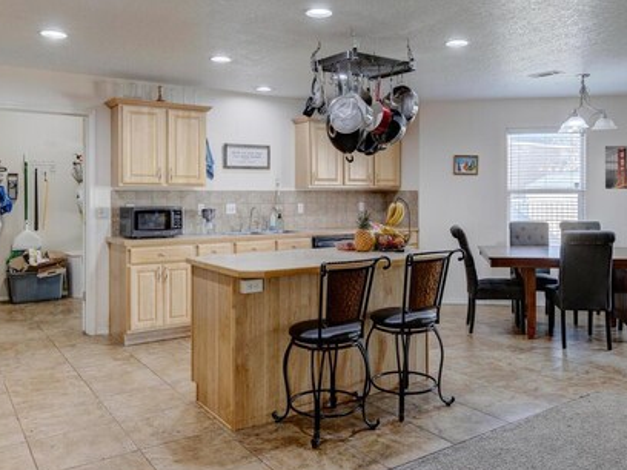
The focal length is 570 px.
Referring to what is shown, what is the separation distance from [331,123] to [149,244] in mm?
2288

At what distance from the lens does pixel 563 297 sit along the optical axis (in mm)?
4803

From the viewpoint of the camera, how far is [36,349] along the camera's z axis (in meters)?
5.07

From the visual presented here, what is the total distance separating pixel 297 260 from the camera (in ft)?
11.5

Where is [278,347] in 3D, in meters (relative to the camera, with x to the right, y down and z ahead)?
(-0.20, 0.65, 3.39)

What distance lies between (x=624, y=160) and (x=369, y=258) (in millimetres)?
4545

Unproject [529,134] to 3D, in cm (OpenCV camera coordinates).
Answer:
(255, -119, 661)

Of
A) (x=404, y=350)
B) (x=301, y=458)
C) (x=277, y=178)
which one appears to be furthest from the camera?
(x=277, y=178)

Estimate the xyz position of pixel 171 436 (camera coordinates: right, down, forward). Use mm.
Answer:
(-764, 1089, 3225)

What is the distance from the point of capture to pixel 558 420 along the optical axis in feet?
10.9

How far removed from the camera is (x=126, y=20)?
11.9 ft

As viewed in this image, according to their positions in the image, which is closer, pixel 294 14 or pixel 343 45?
pixel 294 14

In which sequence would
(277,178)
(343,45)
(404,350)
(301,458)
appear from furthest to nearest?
(277,178) > (343,45) > (404,350) > (301,458)

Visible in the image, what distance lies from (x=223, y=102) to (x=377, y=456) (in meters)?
4.27

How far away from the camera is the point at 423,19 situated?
3505mm

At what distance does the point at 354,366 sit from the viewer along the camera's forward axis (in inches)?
147

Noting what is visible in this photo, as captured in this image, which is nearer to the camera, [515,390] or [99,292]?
[515,390]

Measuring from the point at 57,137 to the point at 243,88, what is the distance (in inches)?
124

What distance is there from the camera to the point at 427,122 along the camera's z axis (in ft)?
22.2

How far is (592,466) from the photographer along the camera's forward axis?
278cm

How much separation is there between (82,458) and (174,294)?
240 centimetres

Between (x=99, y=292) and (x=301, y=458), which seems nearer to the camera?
(x=301, y=458)

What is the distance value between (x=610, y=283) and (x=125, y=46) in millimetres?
4361
